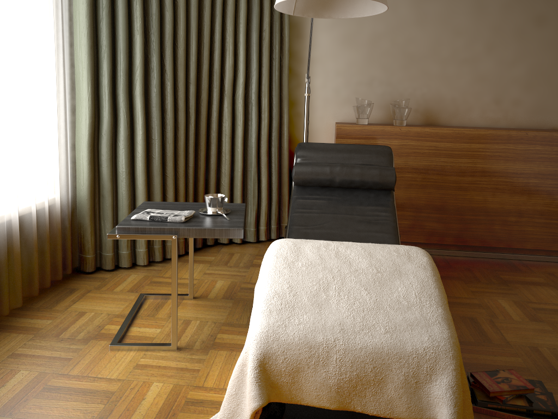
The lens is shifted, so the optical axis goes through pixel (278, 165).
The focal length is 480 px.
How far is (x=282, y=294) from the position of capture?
154 centimetres

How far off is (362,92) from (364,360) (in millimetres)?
2667

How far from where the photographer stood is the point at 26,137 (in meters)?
2.30

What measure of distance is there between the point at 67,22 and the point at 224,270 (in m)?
1.68

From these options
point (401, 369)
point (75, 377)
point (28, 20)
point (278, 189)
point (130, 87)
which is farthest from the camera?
point (278, 189)

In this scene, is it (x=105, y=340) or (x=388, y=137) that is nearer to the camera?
(x=105, y=340)

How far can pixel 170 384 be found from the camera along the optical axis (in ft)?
5.79

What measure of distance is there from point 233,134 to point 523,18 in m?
2.30

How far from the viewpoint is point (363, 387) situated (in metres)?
1.34

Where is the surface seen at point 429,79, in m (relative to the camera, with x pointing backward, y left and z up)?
(-3.68, -1.15, 0.66)

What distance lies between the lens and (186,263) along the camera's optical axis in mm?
3067

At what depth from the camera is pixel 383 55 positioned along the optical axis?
3694 millimetres

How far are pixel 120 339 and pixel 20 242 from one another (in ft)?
2.43

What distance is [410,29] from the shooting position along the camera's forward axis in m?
3.65

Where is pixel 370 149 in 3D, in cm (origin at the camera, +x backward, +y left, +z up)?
(-282, -54, 10)

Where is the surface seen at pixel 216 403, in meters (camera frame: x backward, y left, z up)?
(-1.66, 0.21, -0.82)

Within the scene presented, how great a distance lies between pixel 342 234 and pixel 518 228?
1591 mm

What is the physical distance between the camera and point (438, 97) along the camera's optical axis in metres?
3.69

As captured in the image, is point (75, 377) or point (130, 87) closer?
point (75, 377)

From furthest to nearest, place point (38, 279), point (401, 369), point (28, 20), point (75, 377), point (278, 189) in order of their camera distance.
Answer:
point (278, 189)
point (38, 279)
point (28, 20)
point (75, 377)
point (401, 369)

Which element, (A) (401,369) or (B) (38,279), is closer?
(A) (401,369)

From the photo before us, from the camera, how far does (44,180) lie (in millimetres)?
2445
